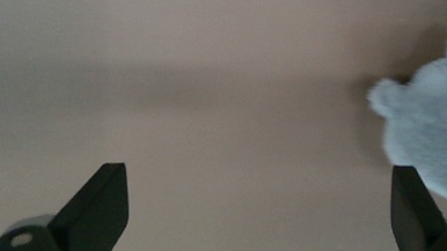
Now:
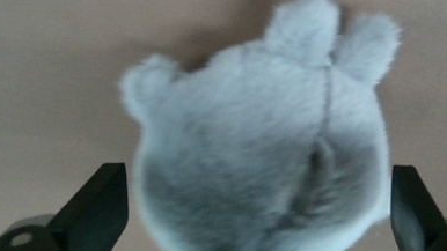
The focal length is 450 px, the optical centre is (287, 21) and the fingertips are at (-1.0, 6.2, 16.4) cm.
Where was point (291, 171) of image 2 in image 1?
out of view
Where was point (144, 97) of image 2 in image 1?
[388, 102]
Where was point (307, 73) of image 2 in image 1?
out of view
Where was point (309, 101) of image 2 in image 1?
out of view
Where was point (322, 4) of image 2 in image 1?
out of view
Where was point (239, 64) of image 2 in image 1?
[440, 73]
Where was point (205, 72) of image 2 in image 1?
[420, 81]
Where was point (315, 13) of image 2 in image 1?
out of view
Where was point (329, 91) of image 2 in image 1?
out of view
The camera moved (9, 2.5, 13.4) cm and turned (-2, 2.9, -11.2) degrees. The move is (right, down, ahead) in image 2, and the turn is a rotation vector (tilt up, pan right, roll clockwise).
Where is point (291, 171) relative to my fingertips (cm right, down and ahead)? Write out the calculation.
In image 1: out of view, so can't triangulate
Depth by eye ≈ 14.1 cm
Right of the camera = (x - centre x) × depth / focal length = (291 - 287) × 14.1 / 450 = 0.1 cm
Down from the camera = (y - centre y) × depth / focal length = (171 - 21) × 14.1 / 450 = 4.7 cm
From the fingertips = (right, down, depth) - fingertips = (0.1, 4.7, 14.1) - (-1.0, 6.2, 16.4) = (1.1, -1.5, -2.3) cm
Between the fingers? maybe
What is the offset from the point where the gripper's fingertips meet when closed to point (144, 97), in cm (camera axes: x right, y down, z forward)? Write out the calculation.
In image 1: (388, 102)
Lens distortion: small
Corrected for the turn = (388, 102) rotated by (2, -2.9, 11.2) degrees = (348, 101)
Shift in x = 348 - 144 = 204 px
Pixels from centre = 348 - 287 = 61 px
Depth = (focal length × move right - pixels from centre × move ahead) / shift = (450 × 9 - 61 × 13.4) / 204 = (4050 - 817.4) / 204 = 3232.6 / 204 = 15.8 cm
Right of the camera = (x - centre x) × depth / focal length = (144 - 287) × 15.8 / 450 = -5.0 cm
Down from the camera = (y - centre y) × depth / focal length = (97 - 21) × 15.8 / 450 = 2.7 cm
From the fingertips = (right, down, depth) - fingertips = (-5.0, 2.7, 15.8) - (-1.0, 6.2, 16.4) = (-4.0, -3.5, -0.6) cm
Between the fingers? no
